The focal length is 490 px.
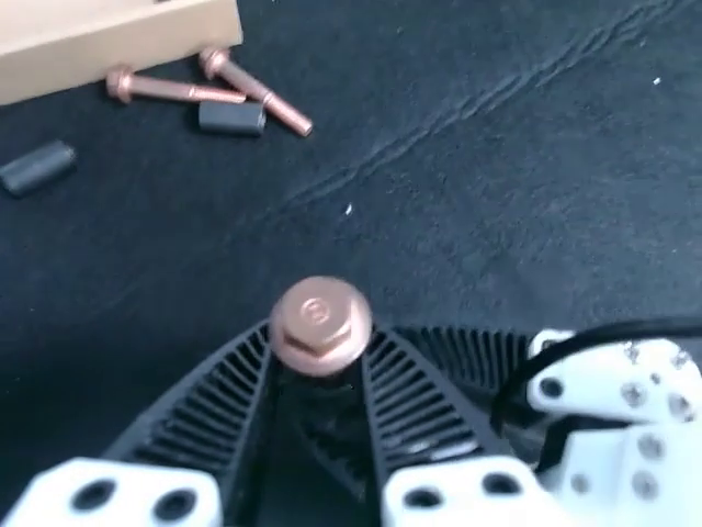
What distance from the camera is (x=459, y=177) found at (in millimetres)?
284

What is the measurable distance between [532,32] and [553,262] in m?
0.146

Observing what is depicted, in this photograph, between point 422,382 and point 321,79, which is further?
point 321,79

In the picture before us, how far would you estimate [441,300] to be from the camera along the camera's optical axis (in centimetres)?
26.8

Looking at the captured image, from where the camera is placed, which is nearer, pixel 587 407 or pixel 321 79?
pixel 587 407

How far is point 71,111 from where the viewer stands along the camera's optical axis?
28.3 cm

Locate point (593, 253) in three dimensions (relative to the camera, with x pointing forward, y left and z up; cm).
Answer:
(27.7, -13.5, 0.6)

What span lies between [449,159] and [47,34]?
0.215 meters

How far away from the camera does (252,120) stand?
27.3 cm

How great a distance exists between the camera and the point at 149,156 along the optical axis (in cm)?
28.0

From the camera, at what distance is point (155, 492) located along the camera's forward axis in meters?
0.071

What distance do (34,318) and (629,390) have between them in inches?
10.55

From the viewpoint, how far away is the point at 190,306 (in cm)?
26.2

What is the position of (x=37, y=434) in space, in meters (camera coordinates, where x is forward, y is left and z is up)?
(0.243, 0.153, -0.084)

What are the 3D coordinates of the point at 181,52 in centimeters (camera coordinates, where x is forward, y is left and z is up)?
(28.0, 9.6, 11.9)

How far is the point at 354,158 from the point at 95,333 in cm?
16.7

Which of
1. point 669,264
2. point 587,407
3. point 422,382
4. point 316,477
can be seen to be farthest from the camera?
point 669,264

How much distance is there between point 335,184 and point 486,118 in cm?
9.9

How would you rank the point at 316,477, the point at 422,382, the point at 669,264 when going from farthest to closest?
1. the point at 669,264
2. the point at 316,477
3. the point at 422,382

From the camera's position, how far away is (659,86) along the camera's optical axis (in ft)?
0.997

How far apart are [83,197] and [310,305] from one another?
216mm

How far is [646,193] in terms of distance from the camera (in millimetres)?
287

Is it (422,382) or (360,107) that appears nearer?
(422,382)
